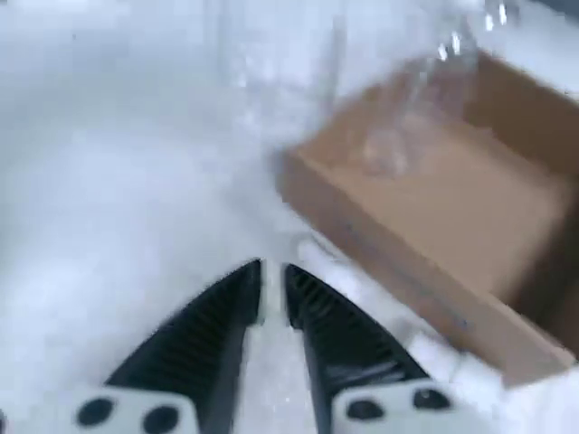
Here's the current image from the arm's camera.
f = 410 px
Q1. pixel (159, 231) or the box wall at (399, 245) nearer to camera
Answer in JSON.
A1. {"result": "box wall at (399, 245)"}

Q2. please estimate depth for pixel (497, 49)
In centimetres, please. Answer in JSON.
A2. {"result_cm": 35}

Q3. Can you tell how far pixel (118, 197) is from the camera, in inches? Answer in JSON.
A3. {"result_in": 10}

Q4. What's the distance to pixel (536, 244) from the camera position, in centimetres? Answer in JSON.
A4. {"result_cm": 24}

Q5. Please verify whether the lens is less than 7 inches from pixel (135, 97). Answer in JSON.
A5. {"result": false}

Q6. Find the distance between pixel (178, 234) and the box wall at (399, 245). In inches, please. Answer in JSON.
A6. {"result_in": 5}

